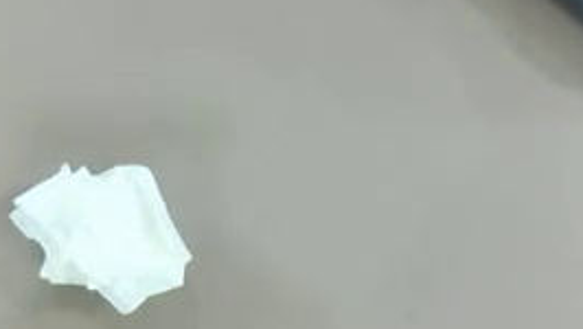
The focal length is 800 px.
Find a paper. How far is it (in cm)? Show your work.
Position in the image: (104, 231)
Opposite edges: (65, 165), (138, 305)
Apparent size = √((138 − 65)² + (305 − 165)²) = 158 px
True size ≈ 6.5 cm
Depth = focal length × true size / apparent size = 800 × 6.5 / 158 = 32.9 cm
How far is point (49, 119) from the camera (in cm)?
34.3
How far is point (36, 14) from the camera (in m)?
0.34
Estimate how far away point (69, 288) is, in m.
0.34
